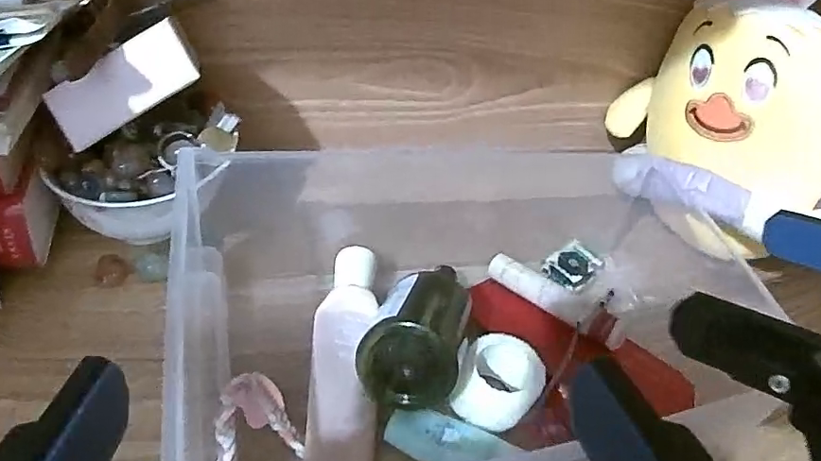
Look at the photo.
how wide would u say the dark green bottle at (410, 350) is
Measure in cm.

3.6

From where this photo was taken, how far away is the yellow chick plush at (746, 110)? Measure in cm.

28.3

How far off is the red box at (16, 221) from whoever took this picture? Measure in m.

0.246

